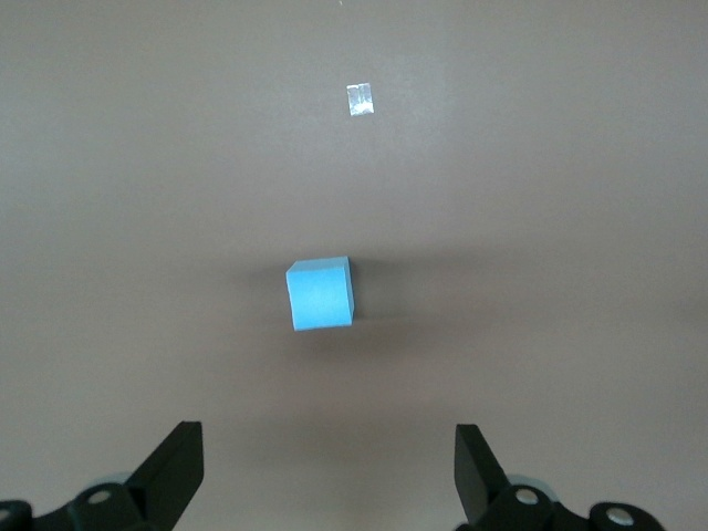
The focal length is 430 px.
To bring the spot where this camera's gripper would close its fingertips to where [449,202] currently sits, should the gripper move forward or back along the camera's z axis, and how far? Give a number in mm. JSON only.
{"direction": "forward", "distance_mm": 296}

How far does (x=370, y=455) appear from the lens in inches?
21.15

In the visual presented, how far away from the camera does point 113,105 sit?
442 millimetres

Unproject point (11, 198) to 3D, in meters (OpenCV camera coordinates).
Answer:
(-0.383, -0.079, 0.471)

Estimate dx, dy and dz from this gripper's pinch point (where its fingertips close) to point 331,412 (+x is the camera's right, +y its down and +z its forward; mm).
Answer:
(-22, 112, 361)

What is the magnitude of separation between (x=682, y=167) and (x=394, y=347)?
1.181 feet

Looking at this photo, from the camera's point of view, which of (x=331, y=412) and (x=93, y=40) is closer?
(x=93, y=40)

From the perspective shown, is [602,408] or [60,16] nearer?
[60,16]

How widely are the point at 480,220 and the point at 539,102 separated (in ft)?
0.429

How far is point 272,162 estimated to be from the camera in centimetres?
45.5

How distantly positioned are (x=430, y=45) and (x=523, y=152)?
14.2 centimetres

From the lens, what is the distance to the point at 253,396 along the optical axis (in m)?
0.522

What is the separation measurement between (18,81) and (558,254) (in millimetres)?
598

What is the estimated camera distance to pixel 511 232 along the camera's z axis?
46.4 cm

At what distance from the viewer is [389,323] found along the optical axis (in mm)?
496

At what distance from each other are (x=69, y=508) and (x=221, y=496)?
52.6cm

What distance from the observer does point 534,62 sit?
0.420 m

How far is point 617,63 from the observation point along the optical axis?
41.9cm

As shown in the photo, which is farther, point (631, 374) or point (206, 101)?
point (631, 374)

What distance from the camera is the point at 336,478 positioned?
546 mm

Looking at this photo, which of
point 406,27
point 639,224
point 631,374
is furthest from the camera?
point 631,374

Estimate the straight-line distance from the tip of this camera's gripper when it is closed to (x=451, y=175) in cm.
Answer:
34.9

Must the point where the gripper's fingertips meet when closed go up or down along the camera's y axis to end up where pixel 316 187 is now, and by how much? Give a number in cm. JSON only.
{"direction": "up", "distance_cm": 15.1}

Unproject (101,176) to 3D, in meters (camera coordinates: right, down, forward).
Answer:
(-0.278, -0.102, 0.461)

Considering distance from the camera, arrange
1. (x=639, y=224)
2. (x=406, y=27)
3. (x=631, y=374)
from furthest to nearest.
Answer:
1. (x=631, y=374)
2. (x=639, y=224)
3. (x=406, y=27)

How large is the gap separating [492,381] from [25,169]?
0.576 meters

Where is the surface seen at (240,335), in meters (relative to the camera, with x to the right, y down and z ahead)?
(-0.137, 0.077, 0.504)
